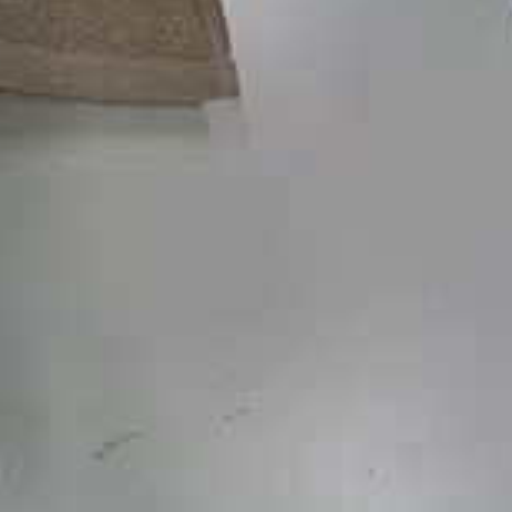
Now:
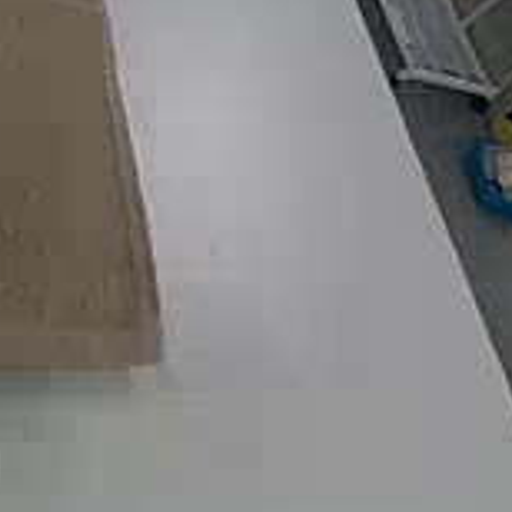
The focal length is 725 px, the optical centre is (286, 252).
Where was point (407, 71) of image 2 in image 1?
out of view
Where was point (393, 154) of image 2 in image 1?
out of view
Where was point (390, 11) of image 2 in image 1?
out of view
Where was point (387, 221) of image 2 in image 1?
out of view
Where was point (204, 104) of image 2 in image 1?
out of view
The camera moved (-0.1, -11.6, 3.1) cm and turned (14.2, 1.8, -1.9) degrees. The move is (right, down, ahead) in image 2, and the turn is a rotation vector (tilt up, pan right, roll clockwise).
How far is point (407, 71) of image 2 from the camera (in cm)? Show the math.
Same point in image 1: out of view, so can't triangulate
Estimated depth ≈ 207.5 cm
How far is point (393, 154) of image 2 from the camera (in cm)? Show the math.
Same point in image 1: out of view, so can't triangulate
Estimated depth ≈ 49.2 cm
